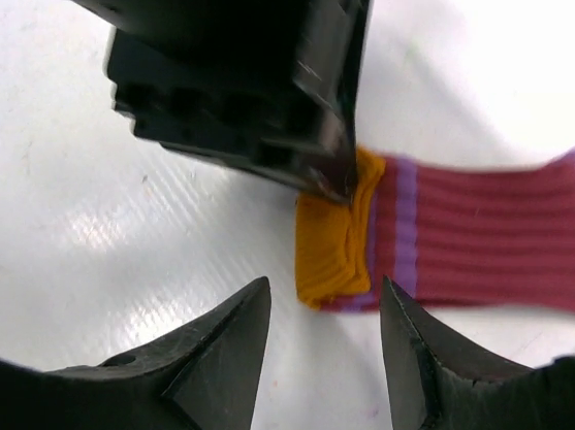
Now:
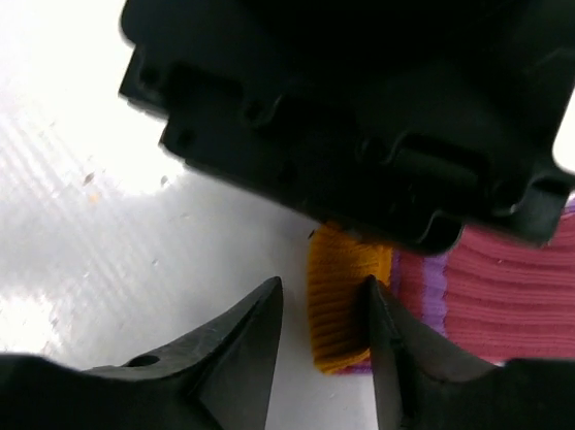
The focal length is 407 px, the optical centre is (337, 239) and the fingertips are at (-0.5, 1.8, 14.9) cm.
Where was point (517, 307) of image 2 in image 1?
[499, 252]
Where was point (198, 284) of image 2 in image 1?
[217, 246]
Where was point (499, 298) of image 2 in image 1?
[476, 244]
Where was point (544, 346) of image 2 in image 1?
[532, 287]
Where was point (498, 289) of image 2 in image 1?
[474, 236]
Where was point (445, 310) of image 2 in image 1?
[417, 255]
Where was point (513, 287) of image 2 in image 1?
[492, 234]
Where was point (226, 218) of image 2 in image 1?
[238, 196]
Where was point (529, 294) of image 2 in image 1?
[511, 240]
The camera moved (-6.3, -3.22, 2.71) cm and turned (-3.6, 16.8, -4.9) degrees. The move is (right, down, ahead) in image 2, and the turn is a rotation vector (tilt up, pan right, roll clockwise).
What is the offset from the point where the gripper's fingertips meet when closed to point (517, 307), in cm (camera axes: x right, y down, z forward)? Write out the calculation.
In image 1: (499, 252)
Lens distortion: small
Corrected for the turn = (499, 252) rotated by (3.6, -16.8, 4.9) degrees = (371, 234)
Disparity in x = 371 − 517 = -146 px
Pixels from centre = 371 − 337 = 34 px
Depth = (focal length × move right − pixels from centre × move ahead) ÷ disparity = (407 × (-6.3) − 34 × 2.71) ÷ (-146) = (-2564.1 − 92.14) ÷ (-146) = -2656.24 ÷ (-146) = 18.2 cm
Right of the camera = (x − centre x) × depth ÷ focal length = (517 − 337) × 18.2 ÷ 407 = 8.0 cm
Down from the camera = (y − centre y) × depth ÷ focal length = (307 − 239) × 18.2 ÷ 407 = 3.0 cm
Offset = (right, down, depth) − fingertips = (8.0, 3.0, 18.2) − (-0.5, 1.8, 14.9) = (8.5, 1.2, 3.3) cm
Is that point where the fingertips would close? no
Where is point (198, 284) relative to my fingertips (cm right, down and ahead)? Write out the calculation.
In image 1: (217, 246)
Lens distortion: small
Corrected for the turn = (217, 246) rotated by (3.6, -16.8, 4.9) degrees = (71, 202)
Disparity in x = 71 − 198 = -127 px
Pixels from centre = 71 − 337 = -266 px
Depth = (focal length × move right − pixels from centre × move ahead) ÷ disparity = (407 × (-6.3) − (-266) × 2.71) ÷ (-127) = (-2564.1 − (-720.86)) ÷ (-127) = -1843.24 ÷ (-127) = 14.5 cm
Right of the camera = (x − centre x) × depth ÷ focal length = (198 − 337) × 14.5 ÷ 407 = -5.0 cm
Down from the camera = (y − centre y) × depth ÷ focal length = (284 − 239) × 14.5 ÷ 407 = 1.6 cm
Offset = (right, down, depth) − fingertips = (-5.0, 1.6, 14.5) − (-0.5, 1.8, 14.9) = (-4.5, -0.2, -0.4) cm
Is that point where the fingertips would close? maybe
